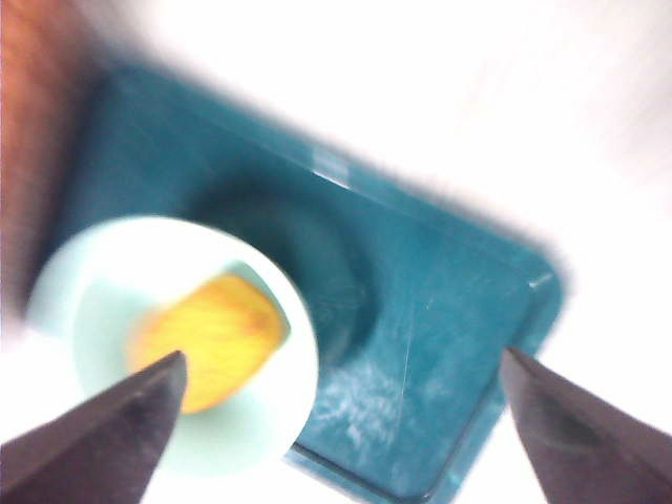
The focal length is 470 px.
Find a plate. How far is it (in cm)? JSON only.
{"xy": [441, 315], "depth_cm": 23.6}
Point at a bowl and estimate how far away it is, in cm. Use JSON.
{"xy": [104, 263], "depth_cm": 21.4}
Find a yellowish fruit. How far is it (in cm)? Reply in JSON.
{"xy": [210, 341], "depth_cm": 20.7}
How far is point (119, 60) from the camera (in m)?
0.23
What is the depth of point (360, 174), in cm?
22.9
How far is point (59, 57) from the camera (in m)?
0.24
